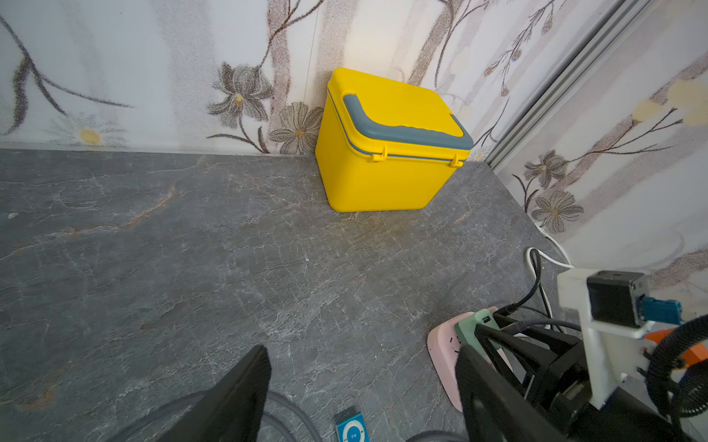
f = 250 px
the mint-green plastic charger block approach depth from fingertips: 14.8 cm.
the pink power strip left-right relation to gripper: Right.
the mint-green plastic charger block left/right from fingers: Right by 14.5 cm.
